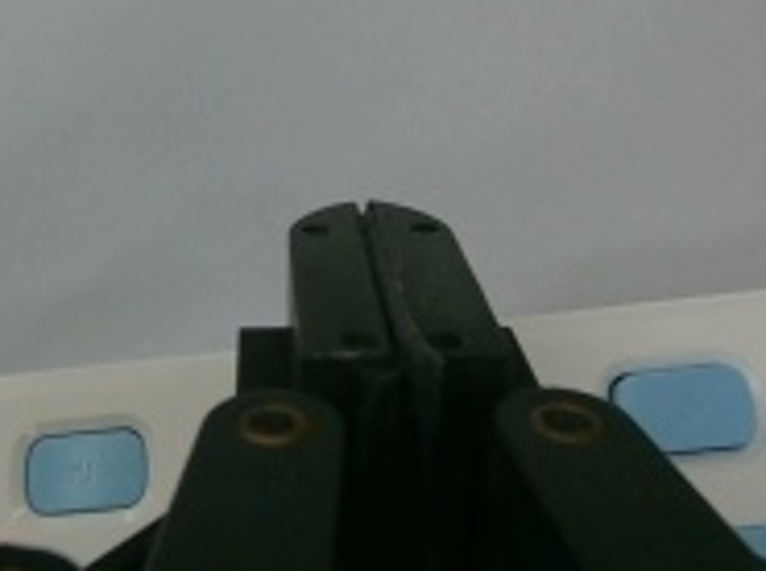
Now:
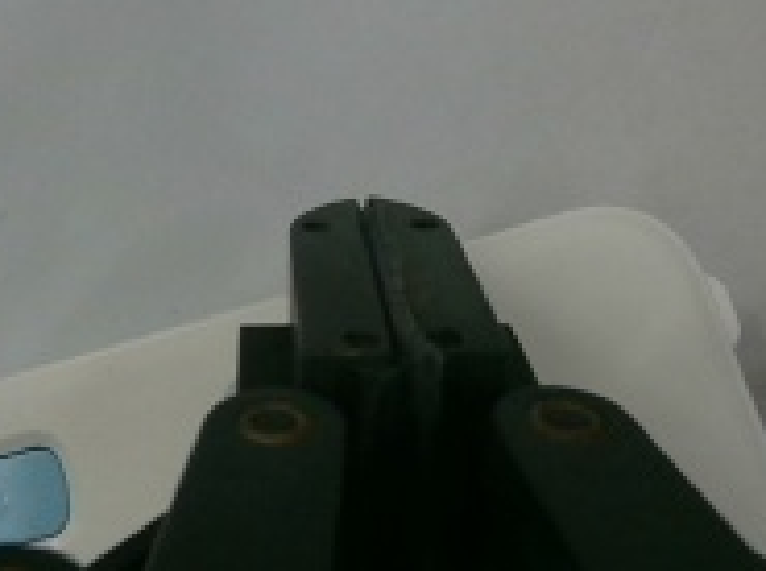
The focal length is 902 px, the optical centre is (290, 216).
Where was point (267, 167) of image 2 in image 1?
[581, 206]
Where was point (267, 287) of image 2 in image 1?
[574, 310]
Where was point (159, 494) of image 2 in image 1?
hidden
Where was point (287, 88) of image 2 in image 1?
[605, 141]
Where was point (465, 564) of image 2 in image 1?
on the gripper
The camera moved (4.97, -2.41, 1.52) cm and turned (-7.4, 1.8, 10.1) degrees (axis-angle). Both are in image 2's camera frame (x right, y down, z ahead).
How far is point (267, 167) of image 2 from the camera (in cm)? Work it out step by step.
Same point in image 1: (581, 206)
Lens distortion: small
Corrected for the turn = (581, 206) rotated by (7.4, -1.8, -10.1) degrees = (537, 41)
Disparity in x = 537 - 267 = 270 px
Pixels from centre = 537 - 290 = 247 px
Depth = (focal length · move right - pixels from centre · move ahead) / disparity = (902 · 4.97 - 247 · 1.52) / 270 = (4482.94 - 375.44) / 270 = 4107.5 / 270 = 15.2 cm
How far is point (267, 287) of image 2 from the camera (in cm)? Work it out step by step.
Same point in image 1: (574, 310)
Lens distortion: small
Corrected for the turn = (574, 310) rotated by (7.4, -1.8, -10.1) degrees = (545, 145)
Disparity in x = 545 - 267 = 278 px
Pixels from centre = 545 - 290 = 255 px
Depth = (focal length · move right - pixels from centre · move ahead) / disparity = (902 · 4.97 - 255 · 1.52) / 278 = (4482.94 - 387.6) / 278 = 4095.34 / 278 = 14.7 cm
